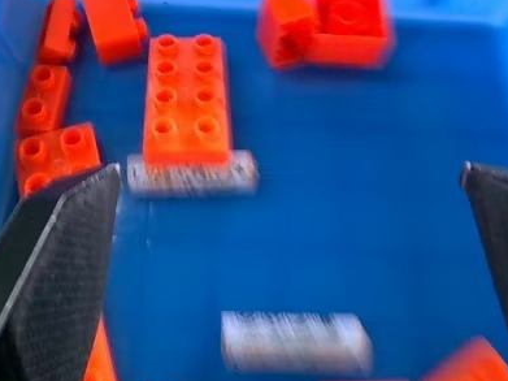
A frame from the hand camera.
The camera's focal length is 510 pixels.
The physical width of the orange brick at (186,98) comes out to 3 centimetres.
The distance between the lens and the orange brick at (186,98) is 20 centimetres.
